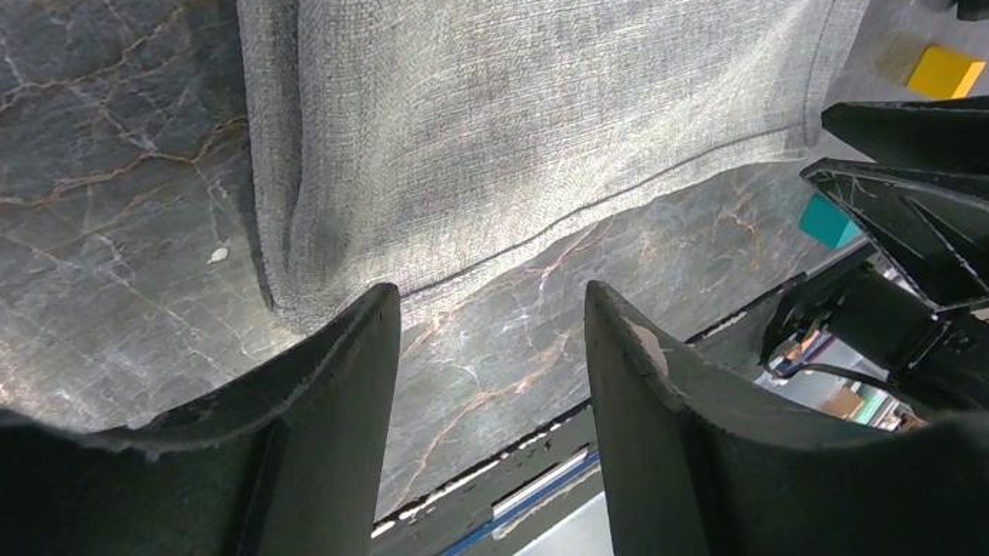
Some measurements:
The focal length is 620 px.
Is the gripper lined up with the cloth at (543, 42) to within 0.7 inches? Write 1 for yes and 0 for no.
0

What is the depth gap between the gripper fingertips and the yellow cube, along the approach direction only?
8.0 inches.

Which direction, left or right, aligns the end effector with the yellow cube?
Right.

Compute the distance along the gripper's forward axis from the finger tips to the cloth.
2.2 inches.

